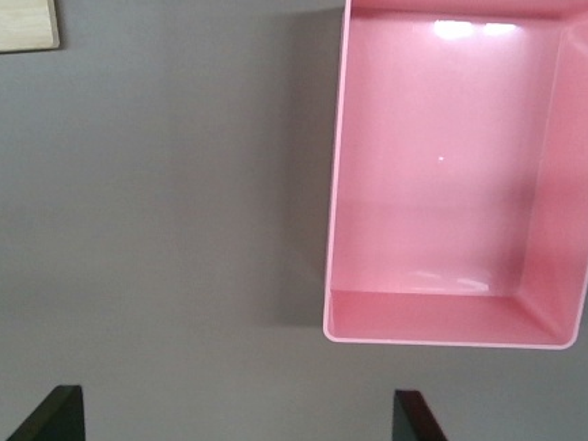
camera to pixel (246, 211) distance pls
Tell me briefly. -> Looks like 562 mm.
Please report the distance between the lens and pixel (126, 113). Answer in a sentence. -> It's 531 mm away.
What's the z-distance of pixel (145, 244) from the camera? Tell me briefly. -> Somewhere near 568 mm.
